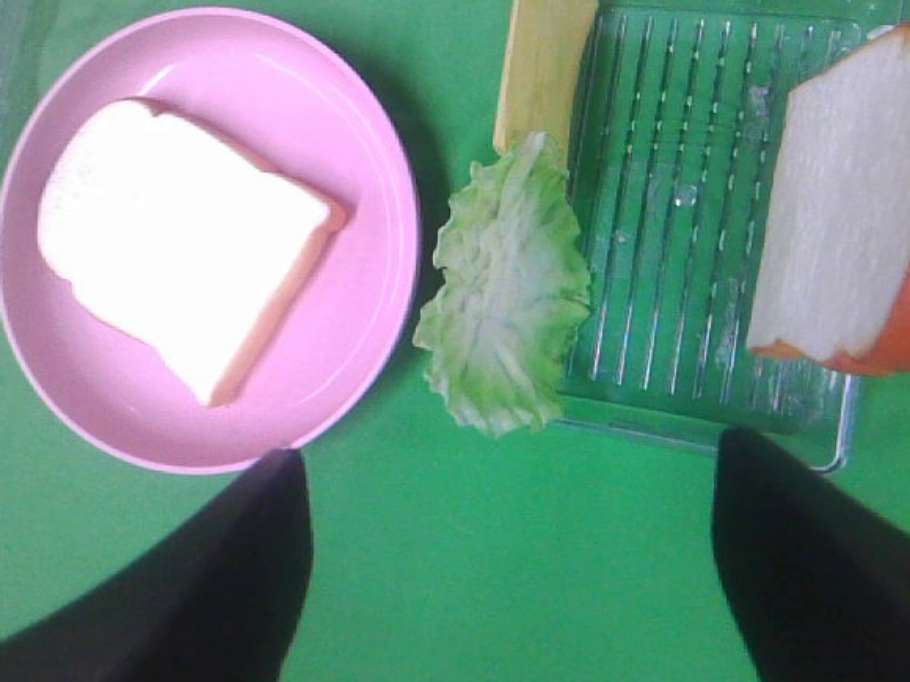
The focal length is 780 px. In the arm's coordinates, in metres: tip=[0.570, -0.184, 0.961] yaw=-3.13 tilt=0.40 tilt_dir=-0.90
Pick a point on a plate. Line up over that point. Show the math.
Plate: at (240, 69)
Where the gripper would land: (614, 336)
Error right in the picture ≈ -0.181 m
Error up in the picture ≈ 0.122 m
Picture right, in the arm's axes = (cos(yaw), sin(yaw)) = (cos(-3.13), sin(-3.13)) = (-1.000, -0.012)
Picture up, in the arm's axes = (-sin(yaw), cos(yaw)) = (0.012, -1.000)
Move = error right × picture right + error up × picture up = -0.181 × (-1.000, -0.012) + 0.122 × (0.012, -1.000) = (0.182, -0.120) m
Goal = tip + move = (0.570, -0.184) + (0.182, -0.120) = (0.752, -0.304) m
Distance to move = √(0.182² + (-0.120)²) = 0.218 m
Lined up to begin with (within 0.02 m)? 0.218 ≥ 0.02, so no
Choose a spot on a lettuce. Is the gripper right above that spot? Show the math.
Lettuce: at (499, 328)
Where the gripper would land: (614, 336)
Error right in the picture ≈ -0.037 m
Error up in the picture ≈ 0.008 m
Picture right, in the arm's axes = (cos(yaw), sin(yaw)) = (cos(-3.13), sin(-3.13)) = (-1.000, -0.012)
Picture up, in the arm's axes = (-sin(yaw), cos(yaw)) = (0.012, -1.000)
Move = error right × picture right + error up × picture up = -0.037 × (-1.000, -0.012) + 0.008 × (0.012, -1.000) = (0.037, -0.008) m
Goal = tip + move = (0.570, -0.184) + (0.037, -0.008) = (0.607, -0.192) m
Distance to move = √(0.037² + (-0.008)²) = 0.038 m
Lined up (within 0.02 m)? 0.038 ≥ 0.02, so no
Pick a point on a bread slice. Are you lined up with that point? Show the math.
Bread slice: at (189, 245)
Where the gripper would land: (614, 336)
Error right in the picture ≈ -0.190 m
Error up in the picture ≈ 0.038 m
Picture right, in the arm's axes = (cos(yaw), sin(yaw)) = (cos(-3.13), sin(-3.13)) = (-1.000, -0.012)
Picture up, in the arm's axes = (-sin(yaw), cos(yaw)) = (0.012, -1.000)
Move = error right × picture right + error up × picture up = -0.190 × (-1.000, -0.012) + 0.038 × (0.012, -1.000) = (0.190, -0.036) m
Goal = tip + move = (0.570, -0.184) + (0.190, -0.036) = (0.760, -0.220) m
Distance to move = √(0.190² + (-0.036)²) = 0.193 m
Lined up (within 0.02 m)? 0.193 ≥ 0.02, so no
